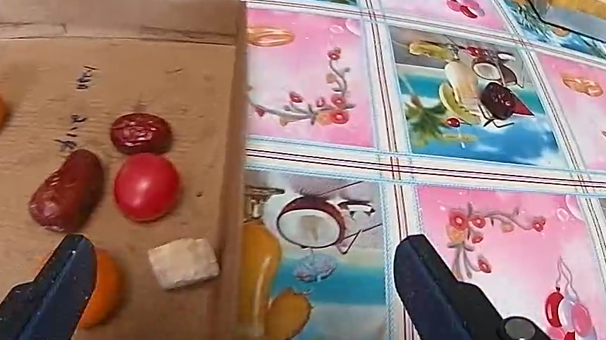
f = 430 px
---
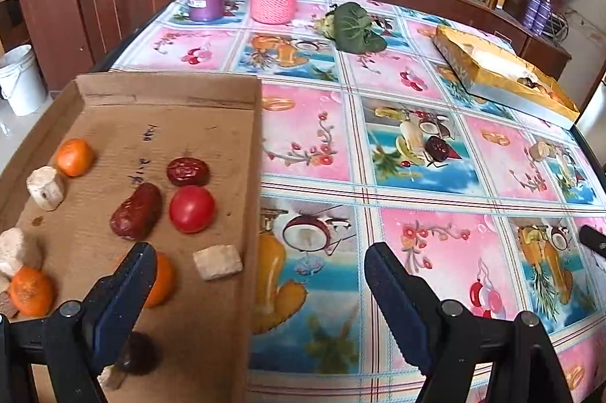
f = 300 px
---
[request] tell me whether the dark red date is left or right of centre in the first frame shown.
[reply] left
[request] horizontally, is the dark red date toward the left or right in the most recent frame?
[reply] left
